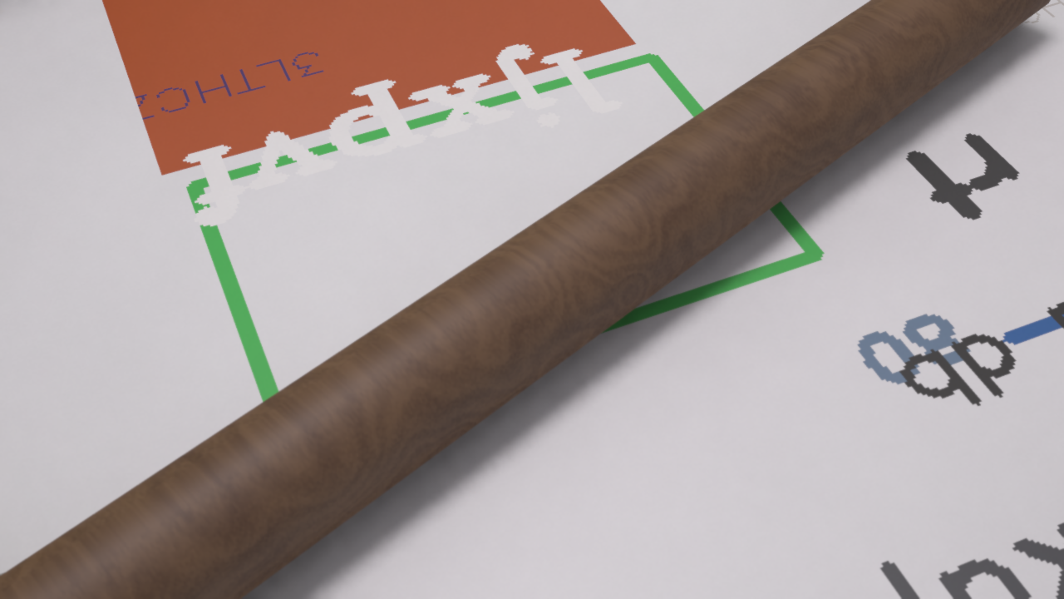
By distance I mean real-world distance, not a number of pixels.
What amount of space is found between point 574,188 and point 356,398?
9.2cm

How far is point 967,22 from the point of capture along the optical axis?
0.297 m

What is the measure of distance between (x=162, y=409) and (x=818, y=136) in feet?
0.463

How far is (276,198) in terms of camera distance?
29.3 cm

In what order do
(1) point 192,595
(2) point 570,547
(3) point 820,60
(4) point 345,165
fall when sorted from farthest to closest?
(4) point 345,165 > (3) point 820,60 > (2) point 570,547 > (1) point 192,595

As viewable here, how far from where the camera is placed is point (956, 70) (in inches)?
11.94

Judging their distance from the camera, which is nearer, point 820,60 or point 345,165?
point 820,60

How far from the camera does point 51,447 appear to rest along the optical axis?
9.71 inches

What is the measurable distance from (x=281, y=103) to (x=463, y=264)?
0.239 feet

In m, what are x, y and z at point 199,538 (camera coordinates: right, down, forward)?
(-0.051, 0.037, 0.203)

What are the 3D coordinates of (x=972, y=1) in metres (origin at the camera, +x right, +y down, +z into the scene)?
(0.099, -0.067, 0.298)

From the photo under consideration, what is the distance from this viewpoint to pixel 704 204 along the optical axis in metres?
0.256

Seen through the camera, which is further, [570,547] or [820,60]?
[820,60]

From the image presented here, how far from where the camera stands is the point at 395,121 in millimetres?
311

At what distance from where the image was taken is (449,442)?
233 mm

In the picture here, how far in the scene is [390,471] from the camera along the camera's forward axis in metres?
0.223

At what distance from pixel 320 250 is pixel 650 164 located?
0.073 m

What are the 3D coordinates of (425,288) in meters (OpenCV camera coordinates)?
(-0.022, -0.002, 0.272)

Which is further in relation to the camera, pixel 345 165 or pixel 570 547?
pixel 345 165

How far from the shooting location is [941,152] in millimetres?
296

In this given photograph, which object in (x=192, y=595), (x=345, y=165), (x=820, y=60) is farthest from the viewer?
(x=345, y=165)

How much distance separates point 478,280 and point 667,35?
0.121 metres

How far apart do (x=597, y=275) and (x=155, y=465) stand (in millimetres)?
88
